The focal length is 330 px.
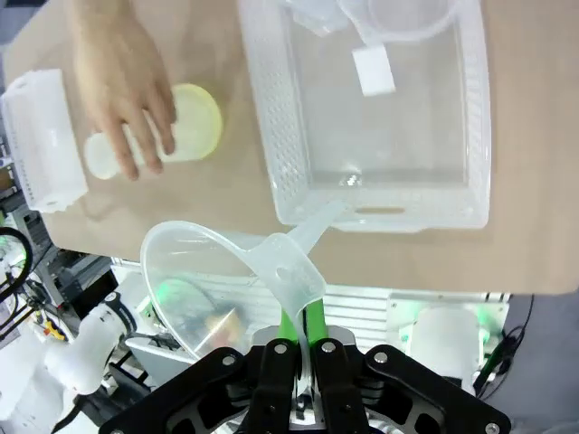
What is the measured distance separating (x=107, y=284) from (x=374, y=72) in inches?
99.40

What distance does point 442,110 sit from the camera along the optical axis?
1.004 ft

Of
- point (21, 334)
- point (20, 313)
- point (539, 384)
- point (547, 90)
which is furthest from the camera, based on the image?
point (21, 334)

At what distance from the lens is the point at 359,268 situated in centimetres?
43.0

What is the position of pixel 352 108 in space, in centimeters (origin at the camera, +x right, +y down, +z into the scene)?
(6.8, -12.5, 34.3)

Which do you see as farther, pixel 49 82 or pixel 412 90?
pixel 49 82

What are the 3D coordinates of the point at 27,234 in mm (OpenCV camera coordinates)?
(-1351, 69, 1300)

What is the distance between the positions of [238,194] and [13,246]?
1633mm

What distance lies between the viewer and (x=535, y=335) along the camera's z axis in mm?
1177

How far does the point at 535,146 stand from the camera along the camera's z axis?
0.28 metres

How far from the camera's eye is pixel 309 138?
0.38m

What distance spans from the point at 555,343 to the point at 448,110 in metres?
1.58

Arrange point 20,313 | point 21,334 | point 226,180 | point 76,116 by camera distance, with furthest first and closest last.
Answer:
1. point 21,334
2. point 20,313
3. point 76,116
4. point 226,180

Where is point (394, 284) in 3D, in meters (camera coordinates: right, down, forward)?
(0.140, 0.085, 0.420)

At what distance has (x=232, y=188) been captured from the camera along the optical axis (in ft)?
1.48

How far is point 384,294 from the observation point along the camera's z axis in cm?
59.6

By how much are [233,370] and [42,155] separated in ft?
2.63

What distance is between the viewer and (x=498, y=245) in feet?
1.12

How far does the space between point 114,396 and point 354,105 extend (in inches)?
109.62

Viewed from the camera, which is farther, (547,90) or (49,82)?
(49,82)

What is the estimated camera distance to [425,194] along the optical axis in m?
0.34

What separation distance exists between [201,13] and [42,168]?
0.57 m
